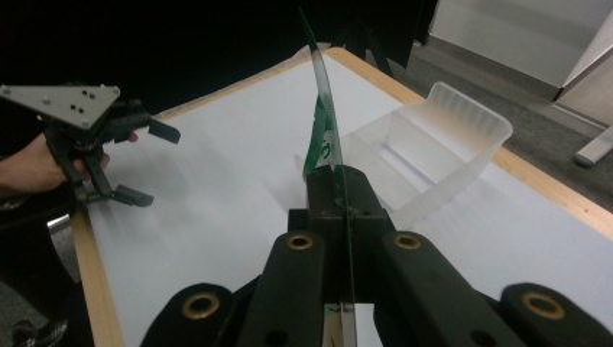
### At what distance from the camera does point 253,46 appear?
Estimated at 1282 millimetres.

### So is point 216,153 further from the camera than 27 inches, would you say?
Nope.

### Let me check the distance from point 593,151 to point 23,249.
Around 1760 millimetres.

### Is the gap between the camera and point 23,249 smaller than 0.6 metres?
Yep.

